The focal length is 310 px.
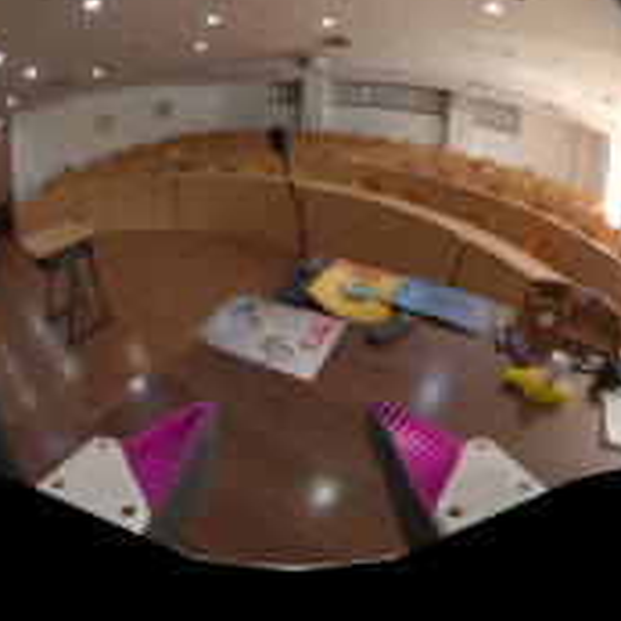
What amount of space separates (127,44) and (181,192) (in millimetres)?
2001

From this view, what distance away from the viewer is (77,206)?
3.117 m

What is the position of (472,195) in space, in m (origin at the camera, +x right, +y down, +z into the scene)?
(1.666, -1.131, 2.740)

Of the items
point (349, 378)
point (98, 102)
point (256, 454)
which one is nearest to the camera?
point (256, 454)

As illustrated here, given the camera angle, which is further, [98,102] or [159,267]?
[98,102]

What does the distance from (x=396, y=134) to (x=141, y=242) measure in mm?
5813

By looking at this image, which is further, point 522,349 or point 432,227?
point 432,227

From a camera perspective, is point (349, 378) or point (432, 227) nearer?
point (349, 378)

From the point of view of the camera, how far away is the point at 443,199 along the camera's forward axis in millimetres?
3007

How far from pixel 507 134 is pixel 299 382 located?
711.9 centimetres

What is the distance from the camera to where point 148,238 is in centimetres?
352.6

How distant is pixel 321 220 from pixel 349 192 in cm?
38.8

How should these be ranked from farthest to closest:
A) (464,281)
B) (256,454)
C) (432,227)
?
(432,227)
(464,281)
(256,454)

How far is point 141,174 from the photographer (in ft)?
11.805

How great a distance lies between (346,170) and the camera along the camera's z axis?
374.8cm

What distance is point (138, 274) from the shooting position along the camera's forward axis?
8.971 ft

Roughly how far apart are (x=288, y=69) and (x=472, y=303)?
593.0cm

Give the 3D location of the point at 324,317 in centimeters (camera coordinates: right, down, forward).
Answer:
(3.4, 1.7, 73.7)

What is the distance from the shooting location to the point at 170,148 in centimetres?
472.9

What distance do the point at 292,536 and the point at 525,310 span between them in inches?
30.21

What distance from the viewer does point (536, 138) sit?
14.790 feet

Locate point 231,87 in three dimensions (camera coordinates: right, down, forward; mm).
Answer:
(-2085, -5984, 6726)

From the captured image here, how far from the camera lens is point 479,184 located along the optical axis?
3.501 meters
